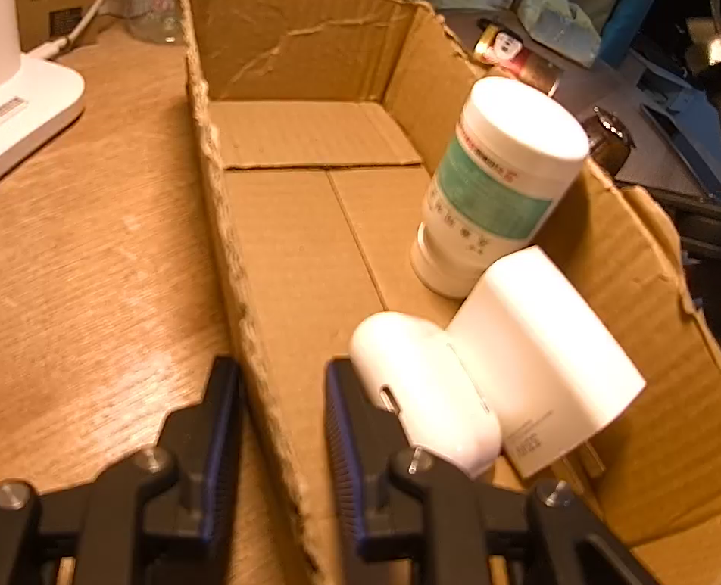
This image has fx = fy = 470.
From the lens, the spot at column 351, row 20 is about 0.205 metres away.
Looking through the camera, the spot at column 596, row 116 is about 0.221 metres away.
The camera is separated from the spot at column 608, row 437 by 0.145 metres.
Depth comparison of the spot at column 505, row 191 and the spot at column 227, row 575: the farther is the spot at column 505, row 191.
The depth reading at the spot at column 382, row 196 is 0.206 metres.
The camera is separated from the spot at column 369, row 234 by 0.189 metres.
